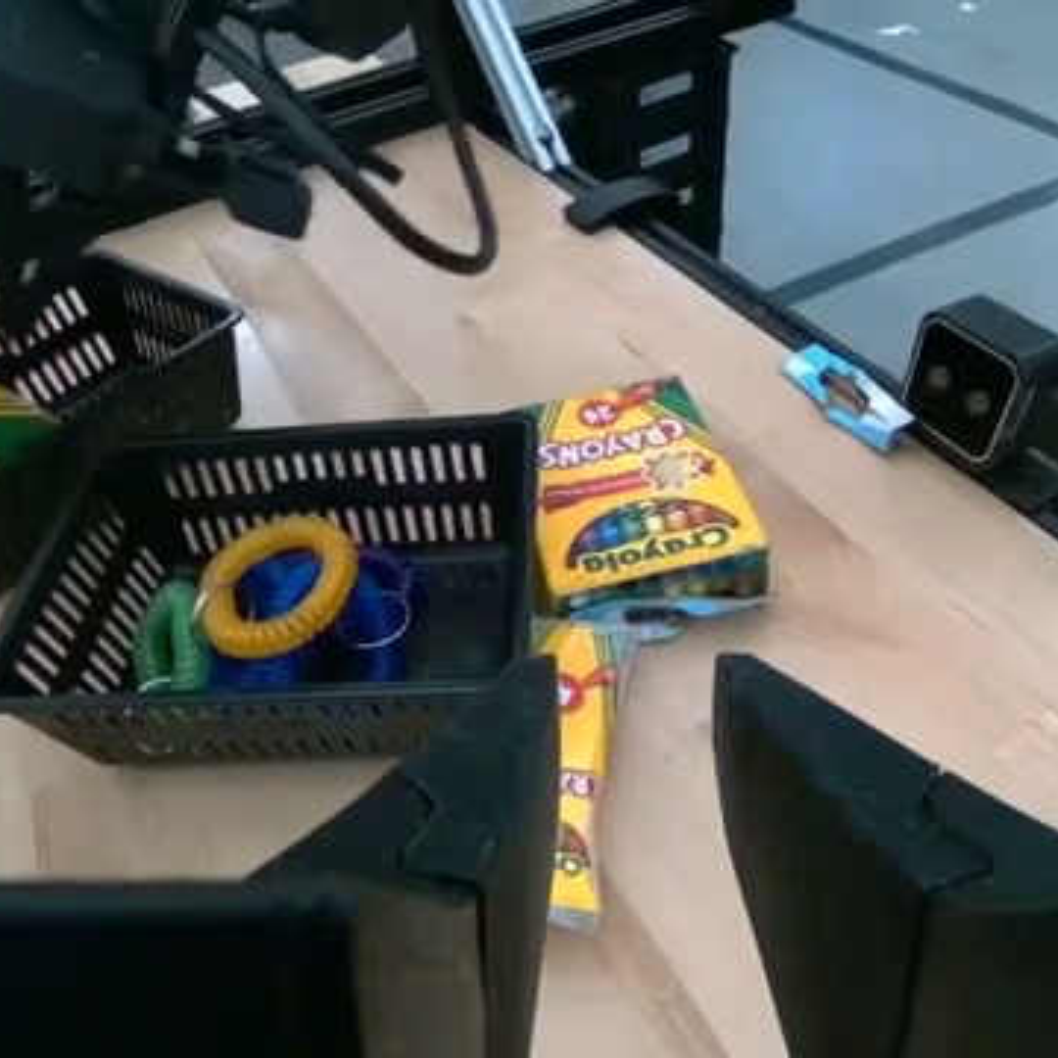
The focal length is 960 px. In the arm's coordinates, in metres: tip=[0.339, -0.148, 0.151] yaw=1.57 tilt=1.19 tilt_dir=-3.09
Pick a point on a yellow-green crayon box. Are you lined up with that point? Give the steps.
Yellow-green crayon box: pixel (648, 530)
Where the gripper would land, going straight down: below the picture
Offset right in the picture ~ 0.003 m
Offset up in the picture ~ 0.170 m
Picture right, in the arm's axes = (cos(yaw), sin(yaw)) = (cos(1.57), sin(1.57)) = (0.001, 1.000)
Picture up, in the arm's axes = (-sin(yaw), cos(yaw)) = (-1.000, 0.001)
Move = offset right * picture right + offset up * picture up = 0.003 * (0.001, 1.000) + 0.170 * (-1.000, 0.001) = (-0.170, 0.003) m
New position = tip + move = (0.339, -0.148) + (-0.170, 0.003) = (0.169, -0.145) m
Length of the move = sqrt((-0.170)**2 + 0.003**2) = 0.170 m
Lined up (within 0.02 m)? 0.170 >= 0.02, so no
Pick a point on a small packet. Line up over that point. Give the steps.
Small packet: pixel (589, 648)
Where the gripper would land, going straight down: below the picture
Offset right in the picture ~ -0.019 m
Offset up in the picture ~ 0.126 m
Picture right, in the arm's axes = (cos(yaw), sin(yaw)) = (cos(1.57), sin(1.57)) = (0.001, 1.000)
Picture up, in the arm's axes = (-sin(yaw), cos(yaw)) = (-1.000, 0.001)
Move = offset right * picture right + offset up * picture up = -0.019 * (0.001, 1.000) + 0.126 * (-1.000, 0.001) = (-0.126, -0.019) m
New position = tip + move = (0.339, -0.148) + (-0.126, -0.019) = (0.213, -0.167) m
Length of the move = sqrt((-0.126)**2 + (-0.019)**2) = 0.127 m
Lined up to begin with (within 0.02 m)? 0.127 >= 0.02, so no
